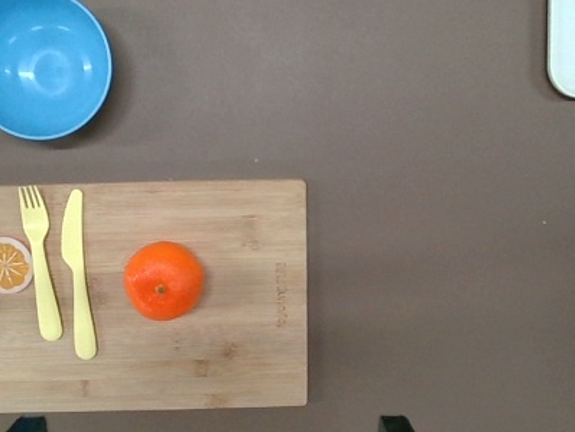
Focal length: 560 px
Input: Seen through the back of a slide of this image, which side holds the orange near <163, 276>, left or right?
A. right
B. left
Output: A
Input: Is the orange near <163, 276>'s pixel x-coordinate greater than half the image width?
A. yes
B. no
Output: B
